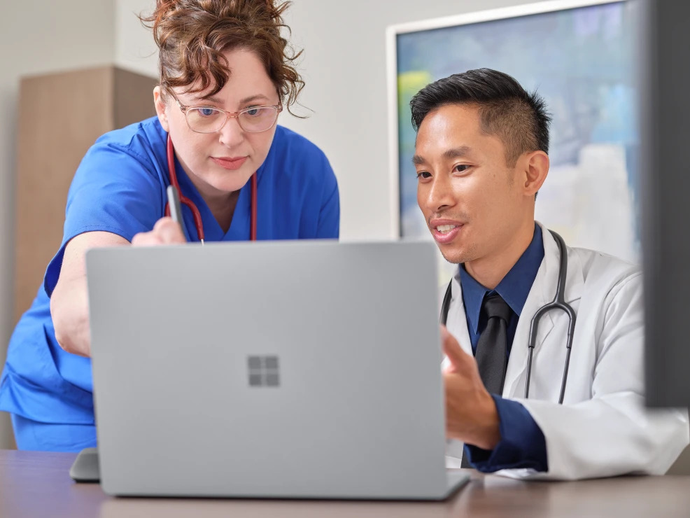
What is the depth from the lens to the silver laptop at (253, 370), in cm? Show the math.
Opposite edges: (92, 370), (441, 370)
Real size parallel to the image plane ≈ 33.8 cm
Size in pixels = 441 − 92 = 349 px
Focal length ≈ 780 px
Depth = focal length × real size / size in pixels = 780 × 33.8 / 349 = 75.5 cm
